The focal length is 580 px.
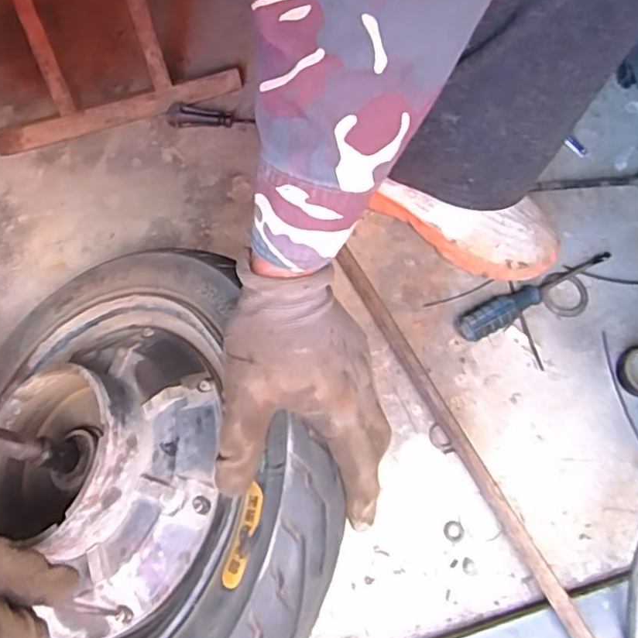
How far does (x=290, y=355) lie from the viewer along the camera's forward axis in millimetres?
347

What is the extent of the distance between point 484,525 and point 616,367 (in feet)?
0.685

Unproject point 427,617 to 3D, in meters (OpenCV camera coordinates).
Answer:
(0.093, 0.258, 0.551)

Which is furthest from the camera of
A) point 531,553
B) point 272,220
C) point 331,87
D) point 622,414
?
point 622,414

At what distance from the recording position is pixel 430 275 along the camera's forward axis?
25.32 inches

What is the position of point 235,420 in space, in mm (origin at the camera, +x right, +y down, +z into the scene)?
(-50, 58, 348)

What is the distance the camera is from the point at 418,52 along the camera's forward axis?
277 millimetres

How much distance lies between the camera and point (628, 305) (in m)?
0.642

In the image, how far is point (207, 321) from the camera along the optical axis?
429mm

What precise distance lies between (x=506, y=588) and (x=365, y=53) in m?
0.481

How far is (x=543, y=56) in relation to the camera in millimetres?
401

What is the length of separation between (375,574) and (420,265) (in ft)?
1.009

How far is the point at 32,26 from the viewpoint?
58.4cm

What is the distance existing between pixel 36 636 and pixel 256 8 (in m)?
0.346

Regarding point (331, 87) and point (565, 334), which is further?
point (565, 334)

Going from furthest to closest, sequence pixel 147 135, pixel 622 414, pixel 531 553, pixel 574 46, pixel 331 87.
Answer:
pixel 147 135, pixel 622 414, pixel 531 553, pixel 574 46, pixel 331 87

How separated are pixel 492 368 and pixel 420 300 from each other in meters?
0.099

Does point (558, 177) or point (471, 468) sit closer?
point (471, 468)

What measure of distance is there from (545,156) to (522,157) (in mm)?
23

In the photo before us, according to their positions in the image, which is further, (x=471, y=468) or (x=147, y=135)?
(x=147, y=135)

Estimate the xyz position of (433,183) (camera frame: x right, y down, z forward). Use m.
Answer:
(0.107, -0.128, 0.547)

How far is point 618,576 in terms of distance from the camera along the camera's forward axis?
1.801ft

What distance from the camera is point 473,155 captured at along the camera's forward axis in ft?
1.617
